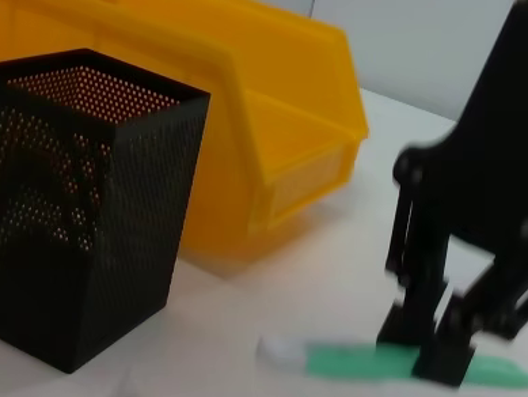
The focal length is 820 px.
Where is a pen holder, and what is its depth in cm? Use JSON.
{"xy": [71, 211], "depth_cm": 32.7}
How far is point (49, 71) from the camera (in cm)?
37.8
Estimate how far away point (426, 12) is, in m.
0.898
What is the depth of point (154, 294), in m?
0.389
